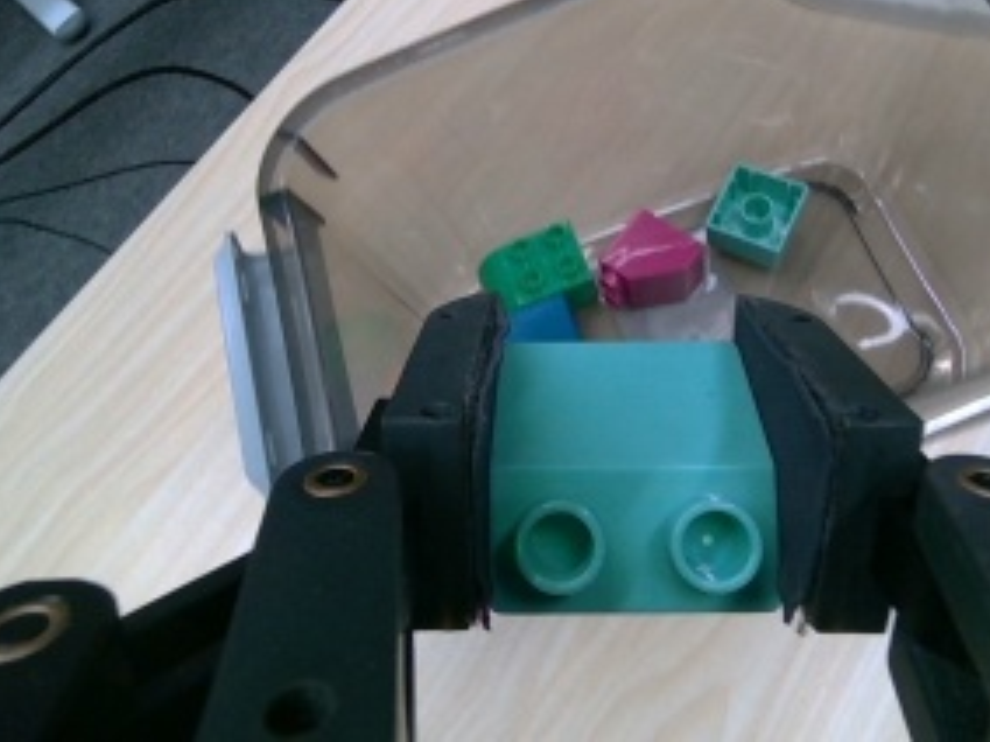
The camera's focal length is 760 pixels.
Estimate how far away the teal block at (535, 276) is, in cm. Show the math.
Physical size ≈ 3.0 cm
Edge pixels: (521, 236), (544, 299)
Apparent size = sqrt((544 - 521)^2 + (299 - 236)^2) = 67 px
Distance = focal length * physical size / apparent size = 760 * 3.0 / 67 = 34.0 cm
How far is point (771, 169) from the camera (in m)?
0.338
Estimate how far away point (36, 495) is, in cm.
35.7
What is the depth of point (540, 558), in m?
0.085
